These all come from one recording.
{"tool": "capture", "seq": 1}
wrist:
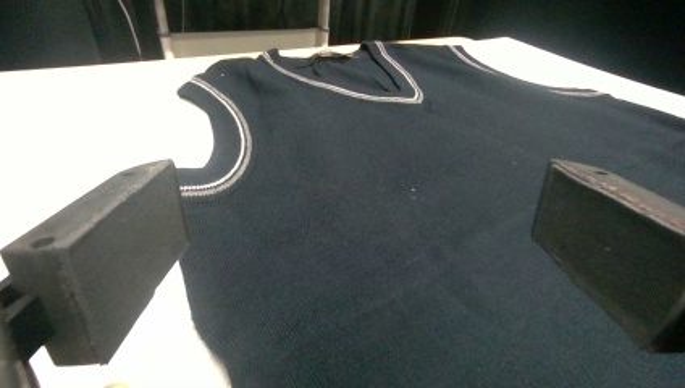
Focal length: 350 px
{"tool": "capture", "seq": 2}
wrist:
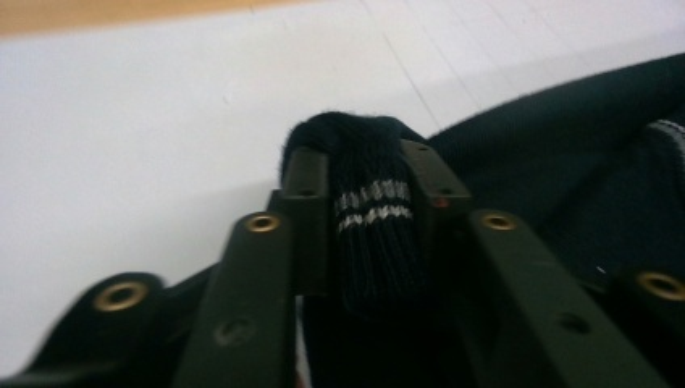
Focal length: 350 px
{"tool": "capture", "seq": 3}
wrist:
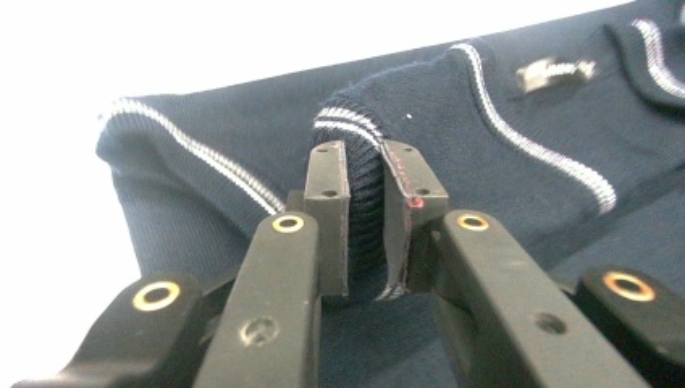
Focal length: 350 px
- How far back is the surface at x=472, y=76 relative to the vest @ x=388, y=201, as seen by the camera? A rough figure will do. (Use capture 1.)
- 207mm
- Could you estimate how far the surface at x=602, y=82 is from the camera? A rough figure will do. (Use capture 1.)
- 491mm
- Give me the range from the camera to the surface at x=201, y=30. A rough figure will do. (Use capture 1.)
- 1656mm
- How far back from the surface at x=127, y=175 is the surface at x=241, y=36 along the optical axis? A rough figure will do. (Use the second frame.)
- 58mm
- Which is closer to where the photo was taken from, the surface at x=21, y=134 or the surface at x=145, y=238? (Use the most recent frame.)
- the surface at x=145, y=238
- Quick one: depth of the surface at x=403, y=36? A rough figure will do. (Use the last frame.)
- 267mm
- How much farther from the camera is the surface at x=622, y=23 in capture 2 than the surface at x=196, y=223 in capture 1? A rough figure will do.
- 66mm
